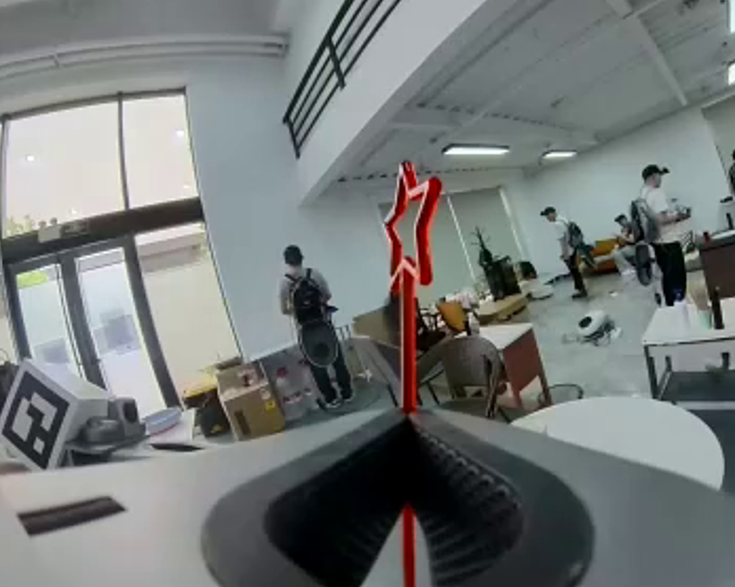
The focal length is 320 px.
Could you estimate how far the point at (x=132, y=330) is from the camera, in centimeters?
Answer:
Approx. 349.1 centimeters.
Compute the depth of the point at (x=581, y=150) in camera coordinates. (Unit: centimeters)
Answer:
Approx. 486.8 centimeters.
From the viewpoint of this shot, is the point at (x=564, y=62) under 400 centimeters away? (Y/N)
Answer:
Y.
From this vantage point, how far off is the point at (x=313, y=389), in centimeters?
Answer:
Approx. 362.3 centimeters.
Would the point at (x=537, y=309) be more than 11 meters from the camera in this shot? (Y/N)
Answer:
N.
